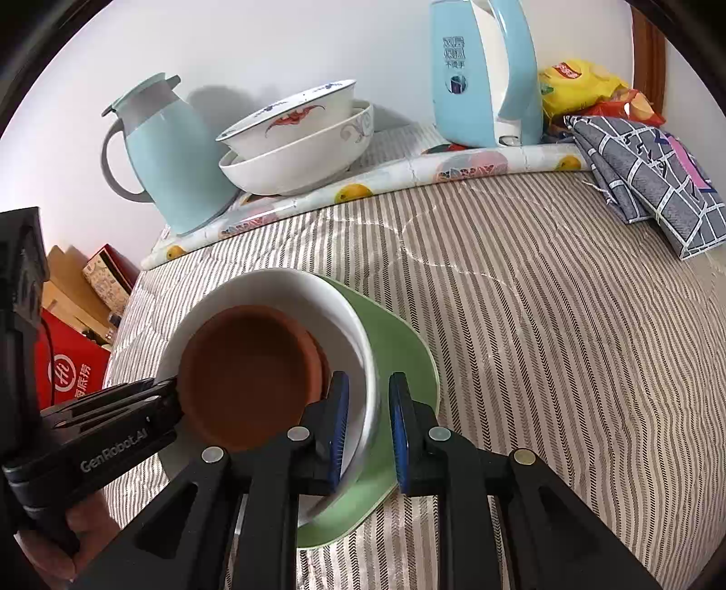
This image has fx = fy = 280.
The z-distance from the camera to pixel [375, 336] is 5.5in.
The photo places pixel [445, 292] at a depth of 7.6in.
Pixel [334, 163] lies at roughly 9.9in from the camera.
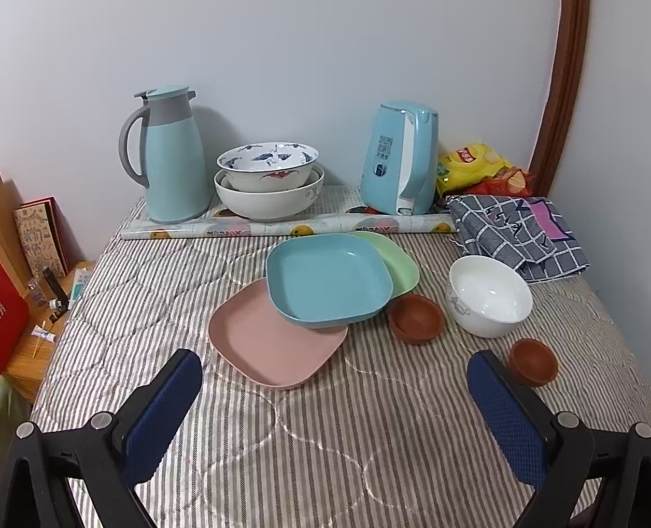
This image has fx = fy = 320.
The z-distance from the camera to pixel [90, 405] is 10.5in.
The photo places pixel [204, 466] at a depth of 9.6in.
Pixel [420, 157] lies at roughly 17.8in from the camera.
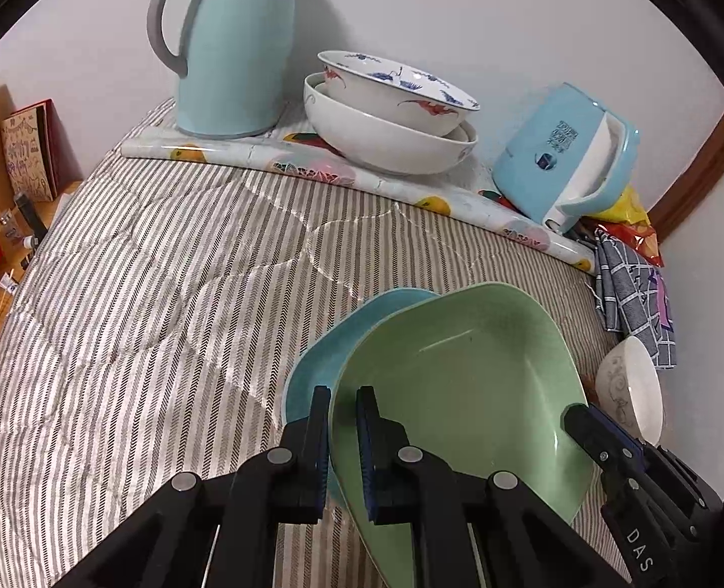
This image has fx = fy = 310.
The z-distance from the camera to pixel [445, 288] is 10.1in.
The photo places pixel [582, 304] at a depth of 12.9in.
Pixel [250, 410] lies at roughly 6.4in from the camera.
